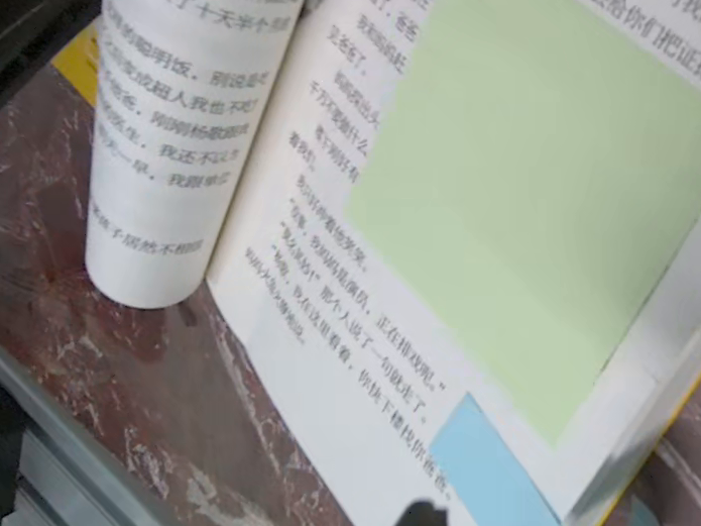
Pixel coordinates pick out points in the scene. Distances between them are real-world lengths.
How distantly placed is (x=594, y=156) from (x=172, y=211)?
0.125 meters

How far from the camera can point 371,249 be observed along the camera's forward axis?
181mm

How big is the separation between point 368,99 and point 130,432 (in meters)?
0.200

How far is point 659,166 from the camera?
11.5cm

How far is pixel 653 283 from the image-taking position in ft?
0.397

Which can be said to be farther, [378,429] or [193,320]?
[193,320]

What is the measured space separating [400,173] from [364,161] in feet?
0.044

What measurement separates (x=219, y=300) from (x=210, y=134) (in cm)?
6.1

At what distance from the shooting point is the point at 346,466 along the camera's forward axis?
0.203 metres

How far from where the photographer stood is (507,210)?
0.141 m

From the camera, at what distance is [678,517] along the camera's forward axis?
0.526 feet

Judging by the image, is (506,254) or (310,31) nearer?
(506,254)

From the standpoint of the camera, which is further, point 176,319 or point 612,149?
point 176,319

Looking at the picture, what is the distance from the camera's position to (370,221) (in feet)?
0.585

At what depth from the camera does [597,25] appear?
118 millimetres

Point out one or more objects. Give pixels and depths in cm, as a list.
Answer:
- green sticky note (547, 182): 13.2 cm

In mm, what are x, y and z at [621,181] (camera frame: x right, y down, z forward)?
(50, -14, 121)

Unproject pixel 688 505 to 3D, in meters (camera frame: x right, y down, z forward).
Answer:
(0.080, 0.056, 0.158)
